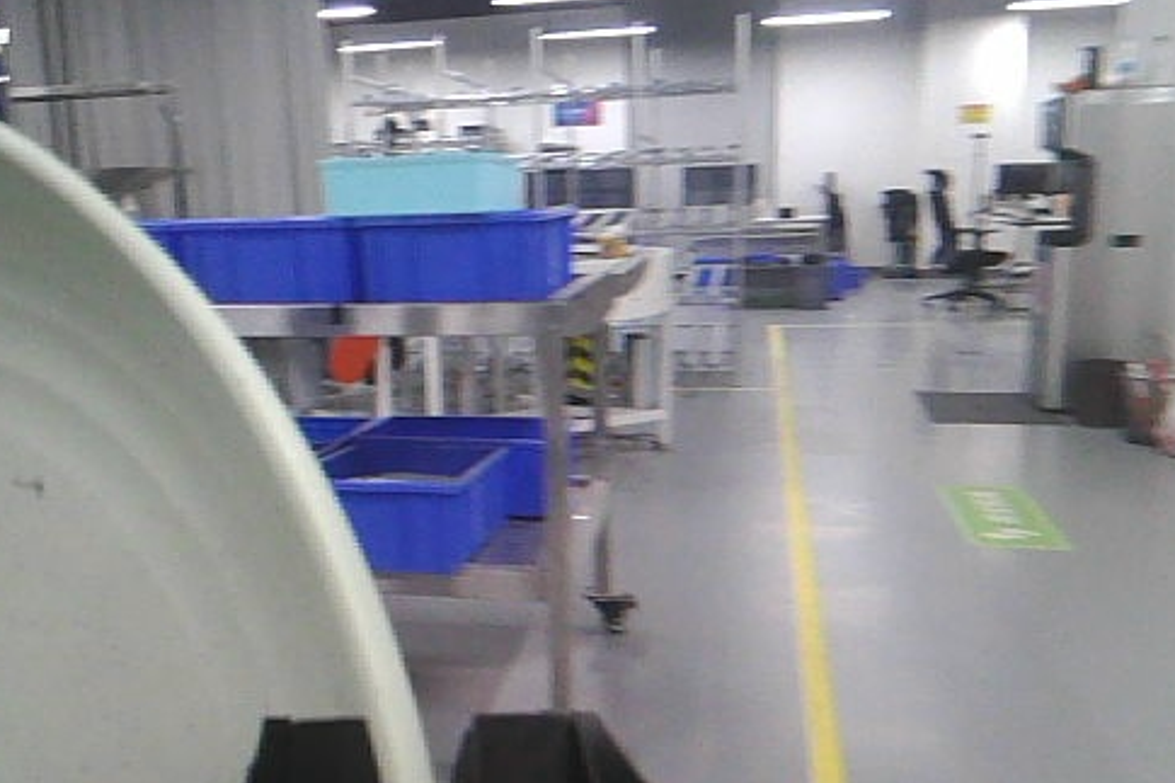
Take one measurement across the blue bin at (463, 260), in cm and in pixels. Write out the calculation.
Physical span ~ 12.9 cm
Edges: (462, 215), (465, 302)
Span in pixels = sqrt((465 - 462)**2 + (302 - 215)**2) = 87 px
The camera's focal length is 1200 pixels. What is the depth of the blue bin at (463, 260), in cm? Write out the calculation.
Depth = focal length * physical span / span in pixels = 1200 * 12.9 / 87 = 177.9 cm
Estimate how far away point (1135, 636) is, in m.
2.583
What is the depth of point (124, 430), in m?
0.149
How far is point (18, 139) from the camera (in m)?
0.142
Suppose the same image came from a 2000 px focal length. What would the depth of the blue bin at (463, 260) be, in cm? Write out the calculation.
Depth = focal length * physical span / span in pixels = 2000 * 12.9 / 87 = 296.6 cm
